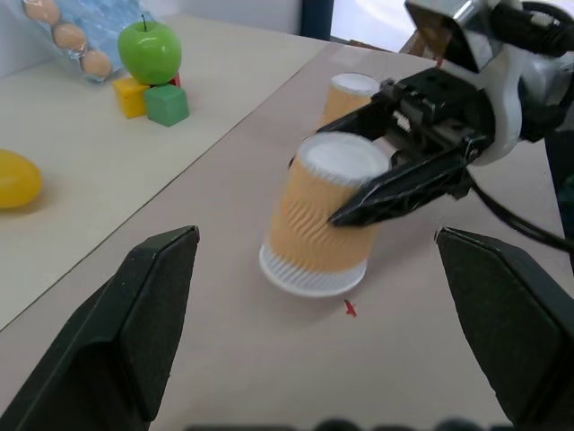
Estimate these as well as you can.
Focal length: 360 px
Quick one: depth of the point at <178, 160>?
About 40.9 cm.
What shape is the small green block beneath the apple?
It is shaped like a cube.
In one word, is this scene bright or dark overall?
Bright
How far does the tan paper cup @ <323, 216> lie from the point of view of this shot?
About 20.8 cm.
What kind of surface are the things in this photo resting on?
They are on a smooth, pale tabletop with a cream section and a greyish section.
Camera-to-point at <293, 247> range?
About 23.0 cm.
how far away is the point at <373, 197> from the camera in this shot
About 19.0 cm.
